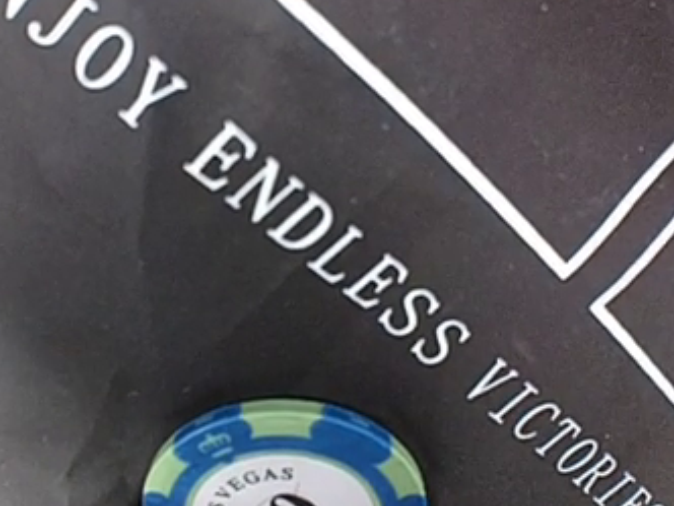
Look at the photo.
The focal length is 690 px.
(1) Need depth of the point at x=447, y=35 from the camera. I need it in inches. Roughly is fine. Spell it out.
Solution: Three inches.
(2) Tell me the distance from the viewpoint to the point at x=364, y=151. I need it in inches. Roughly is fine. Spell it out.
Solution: Three inches.
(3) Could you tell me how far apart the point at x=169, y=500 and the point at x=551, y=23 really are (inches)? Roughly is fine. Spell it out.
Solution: Three inches.
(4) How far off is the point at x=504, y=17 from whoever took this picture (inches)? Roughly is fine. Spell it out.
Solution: Three inches.
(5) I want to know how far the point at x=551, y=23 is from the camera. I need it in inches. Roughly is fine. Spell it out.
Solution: Three inches.
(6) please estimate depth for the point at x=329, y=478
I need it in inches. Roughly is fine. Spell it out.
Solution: Three inches.
